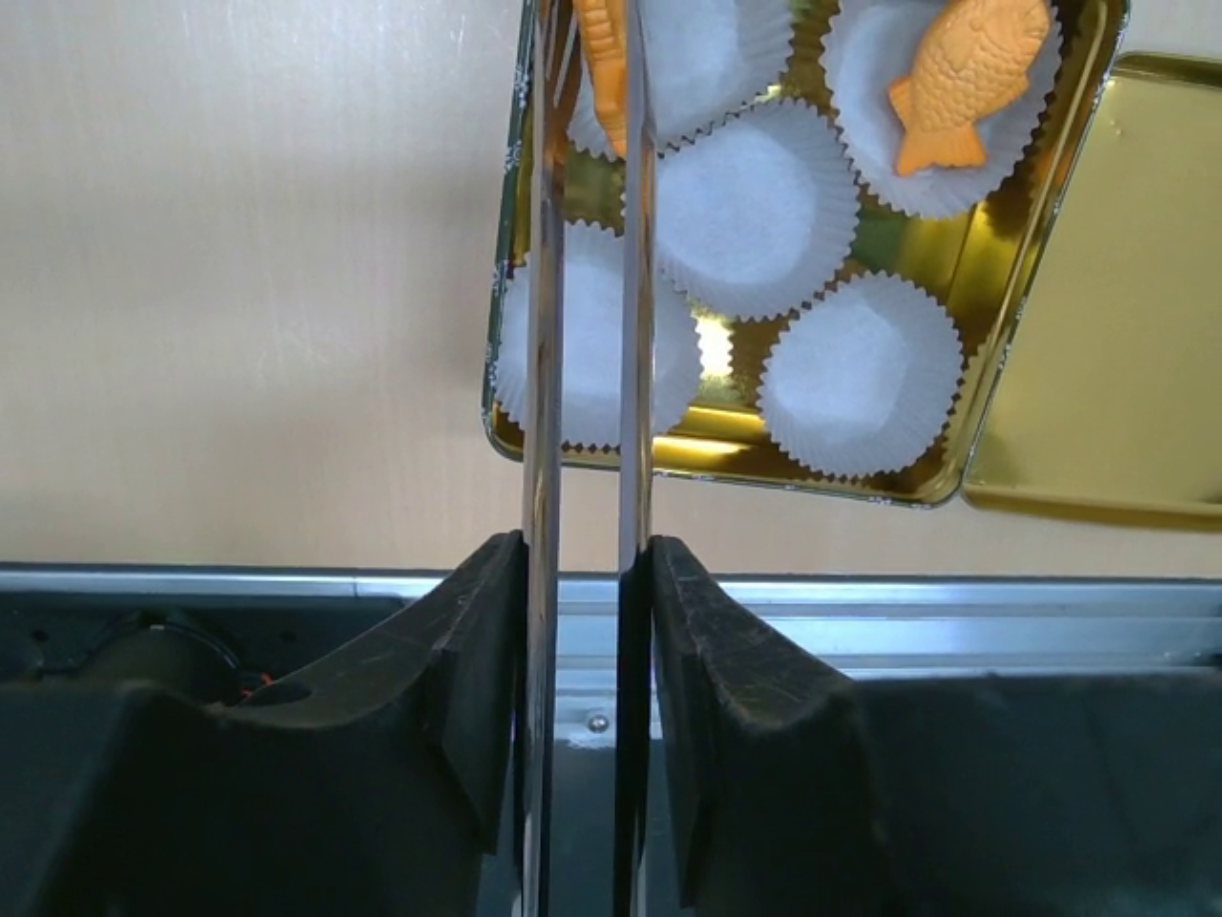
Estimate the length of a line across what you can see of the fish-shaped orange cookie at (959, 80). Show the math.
Physical size ≈ 3.3 cm
Edges: (915, 55), (1004, 106)
Apparent size = √((1004 − 915)² + (106 − 55)²) = 103 px
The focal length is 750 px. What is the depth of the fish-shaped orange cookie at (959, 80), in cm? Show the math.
Depth = focal length × physical size ÷ apparent size = 750 × 3.3 ÷ 103 = 24.0 cm
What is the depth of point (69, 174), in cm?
25.0
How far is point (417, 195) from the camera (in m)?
0.26
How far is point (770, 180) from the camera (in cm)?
24.3
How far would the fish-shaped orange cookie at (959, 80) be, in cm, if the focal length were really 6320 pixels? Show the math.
Depth = focal length × physical size ÷ apparent size = 6320 × 3.3 ÷ 103 = 202.5 cm
